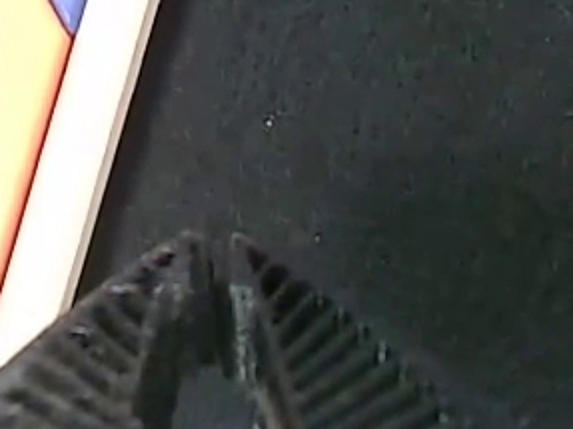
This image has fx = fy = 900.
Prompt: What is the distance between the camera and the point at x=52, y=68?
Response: 15.5 centimeters.

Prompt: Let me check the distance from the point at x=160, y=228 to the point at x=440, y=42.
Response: 5.9 centimeters.

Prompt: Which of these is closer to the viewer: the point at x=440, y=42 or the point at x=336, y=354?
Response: The point at x=336, y=354.

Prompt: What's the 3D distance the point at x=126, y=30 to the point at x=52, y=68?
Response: 1.4 centimeters.

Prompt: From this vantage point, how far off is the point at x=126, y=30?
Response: 15.5 centimeters.

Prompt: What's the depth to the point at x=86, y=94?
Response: 15.5 centimeters.

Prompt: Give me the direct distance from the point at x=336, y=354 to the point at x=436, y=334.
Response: 5.4 centimeters.

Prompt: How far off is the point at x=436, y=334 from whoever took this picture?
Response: 15.9 centimeters.

